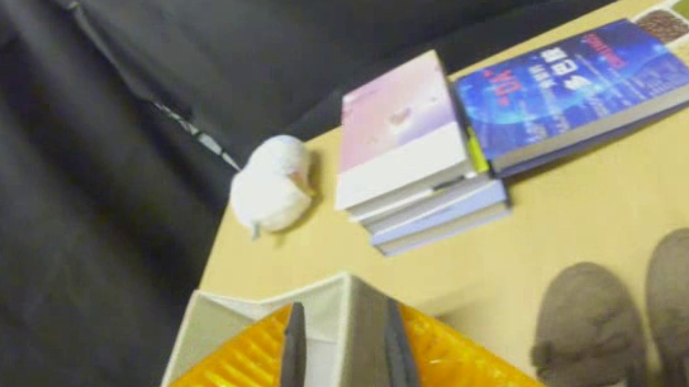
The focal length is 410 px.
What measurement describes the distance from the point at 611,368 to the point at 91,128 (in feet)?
2.969

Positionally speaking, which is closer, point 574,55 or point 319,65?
point 574,55

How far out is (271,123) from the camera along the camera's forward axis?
91.1cm

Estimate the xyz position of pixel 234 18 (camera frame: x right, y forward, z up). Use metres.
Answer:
(-0.218, 0.729, 0.391)

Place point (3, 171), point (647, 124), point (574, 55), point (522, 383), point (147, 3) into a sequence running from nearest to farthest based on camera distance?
point (522, 383) < point (647, 124) < point (574, 55) < point (3, 171) < point (147, 3)

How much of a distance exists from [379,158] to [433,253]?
13.7 cm

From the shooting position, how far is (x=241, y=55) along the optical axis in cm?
78.9

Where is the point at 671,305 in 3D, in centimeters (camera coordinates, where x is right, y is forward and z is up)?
(22.6, 21.3, -9.8)

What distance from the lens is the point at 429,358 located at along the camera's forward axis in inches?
4.30

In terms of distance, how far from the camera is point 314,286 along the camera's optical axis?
11.24 inches

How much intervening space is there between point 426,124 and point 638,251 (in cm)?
27.3

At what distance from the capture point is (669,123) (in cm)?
34.4

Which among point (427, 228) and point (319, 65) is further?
point (319, 65)

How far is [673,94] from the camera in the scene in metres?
0.324

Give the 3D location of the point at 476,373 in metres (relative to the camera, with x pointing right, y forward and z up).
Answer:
(0.035, 0.099, -0.057)

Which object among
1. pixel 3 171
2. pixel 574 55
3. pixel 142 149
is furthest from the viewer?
pixel 142 149

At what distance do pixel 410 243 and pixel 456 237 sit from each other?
0.054 m

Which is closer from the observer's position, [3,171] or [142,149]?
[3,171]

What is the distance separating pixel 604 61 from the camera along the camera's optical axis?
15.54 inches

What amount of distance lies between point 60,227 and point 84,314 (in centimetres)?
18.9

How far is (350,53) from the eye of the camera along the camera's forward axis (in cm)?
77.2

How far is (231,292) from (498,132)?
486mm

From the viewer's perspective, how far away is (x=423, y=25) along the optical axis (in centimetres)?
70.7
